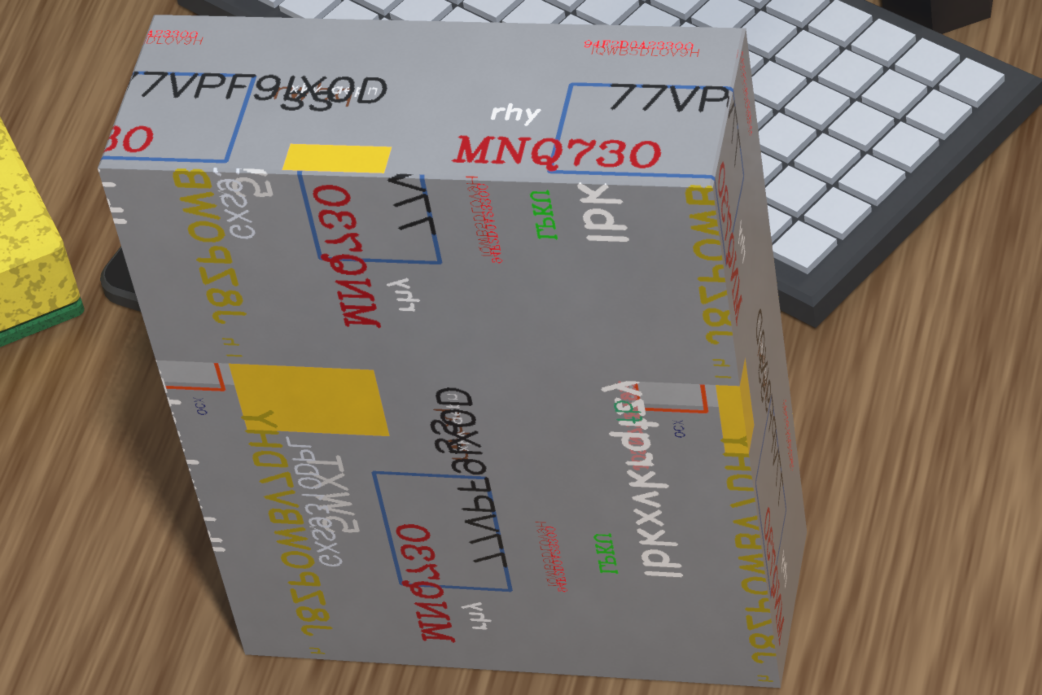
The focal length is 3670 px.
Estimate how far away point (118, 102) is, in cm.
134.2
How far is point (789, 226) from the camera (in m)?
1.232
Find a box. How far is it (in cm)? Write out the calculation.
Pixel: (470, 338)
Endpoints: (151, 344), (785, 358)
Span in pixels = √((785 − 151)² + (358 − 344)²) = 634 px
True span ≈ 18.7 cm
Depth = focal length × true span / span in pixels = 3670 × 18.7 / 634 = 108.2 cm
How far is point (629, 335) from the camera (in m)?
1.011
